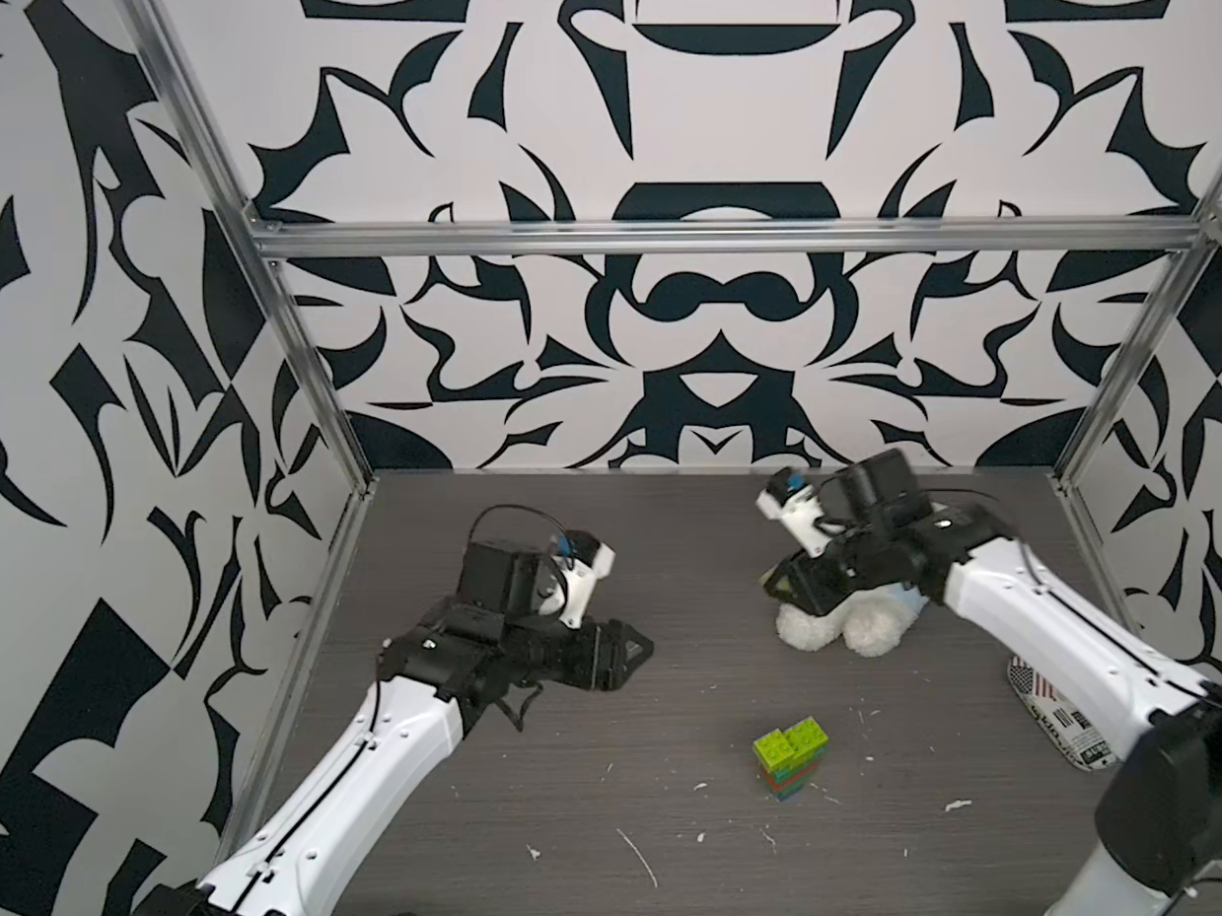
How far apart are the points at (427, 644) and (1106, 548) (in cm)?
107.4
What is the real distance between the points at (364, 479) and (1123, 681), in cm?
113.6
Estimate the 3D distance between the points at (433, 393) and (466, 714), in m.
0.734
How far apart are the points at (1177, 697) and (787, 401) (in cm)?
78.5
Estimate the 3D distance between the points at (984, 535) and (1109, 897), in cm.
29.1
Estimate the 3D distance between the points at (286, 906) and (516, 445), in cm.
89.8
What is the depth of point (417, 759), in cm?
52.0
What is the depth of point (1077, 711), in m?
0.524
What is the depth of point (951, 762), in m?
0.923
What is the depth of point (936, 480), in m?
1.256
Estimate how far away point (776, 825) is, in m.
0.874
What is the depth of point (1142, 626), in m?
1.102
